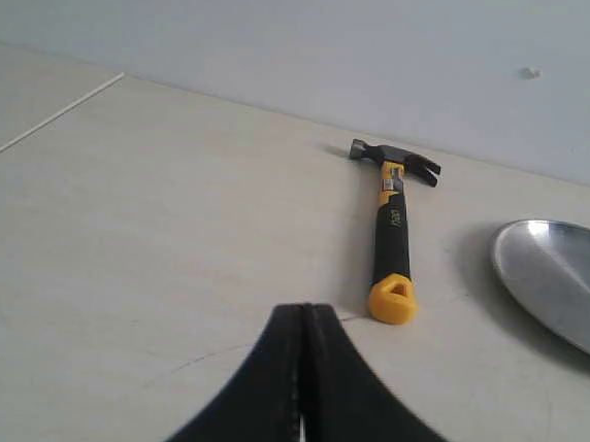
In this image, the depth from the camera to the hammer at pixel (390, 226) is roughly 0.463 m.
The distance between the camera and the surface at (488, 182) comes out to 0.635 m.
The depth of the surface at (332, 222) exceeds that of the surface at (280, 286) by 0.093 m.
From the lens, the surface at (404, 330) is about 0.390 m away.
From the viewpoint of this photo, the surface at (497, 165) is 0.686 m away.
